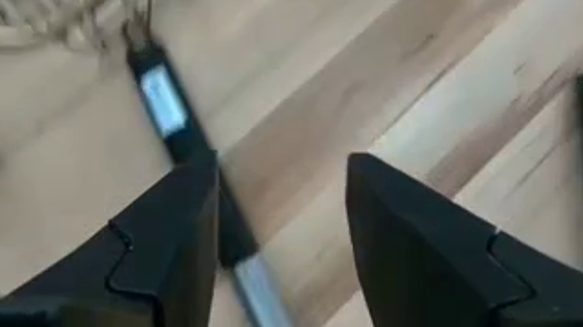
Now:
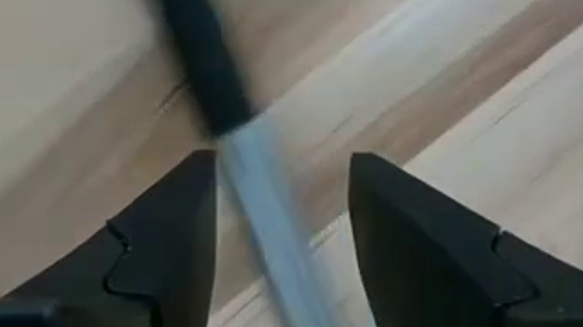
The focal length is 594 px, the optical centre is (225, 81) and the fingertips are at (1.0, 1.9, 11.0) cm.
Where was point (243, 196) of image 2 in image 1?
[255, 309]
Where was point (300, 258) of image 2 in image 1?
out of view
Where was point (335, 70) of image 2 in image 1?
[309, 215]
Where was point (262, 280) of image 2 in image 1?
out of view
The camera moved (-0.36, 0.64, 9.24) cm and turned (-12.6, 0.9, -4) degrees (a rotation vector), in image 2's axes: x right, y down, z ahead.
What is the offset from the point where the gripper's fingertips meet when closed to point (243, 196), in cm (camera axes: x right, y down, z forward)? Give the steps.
Same point in image 1: (255, 309)
Lens distortion: small, but the shift is too small to rely on once the turn is undone
Depth by eye ≈ 19.8 cm
Right of the camera = (x - centre x) × depth / focal length = (243 - 225) × 19.8 / 594 = 0.6 cm
Down from the camera = (y - centre y) × depth / focal length = (196 - 81) × 19.8 / 594 = 3.8 cm
Offset = (right, down, depth) - fingertips = (0.6, 3.8, 19.8) - (1.0, 1.9, 11.0) = (-0.4, 1.9, 8.8) cm
Would the fingertips close on that exact spot? no
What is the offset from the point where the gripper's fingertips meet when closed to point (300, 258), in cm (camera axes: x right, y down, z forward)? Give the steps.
Same point in image 1: out of view, so can't triangulate
Depth by eye ≈ 20.2 cm
Right of the camera = (x - centre x) × depth / focal length = (300 - 225) × 20.2 / 594 = 2.6 cm
Down from the camera = (y - centre y) × depth / focal length = (258 - 81) × 20.2 / 594 = 6.0 cm
Offset = (right, down, depth) - fingertips = (2.6, 6.0, 20.2) - (1.0, 1.9, 11.0) = (1.6, 4.1, 9.2) cm
Would the fingertips close on that exact spot? no
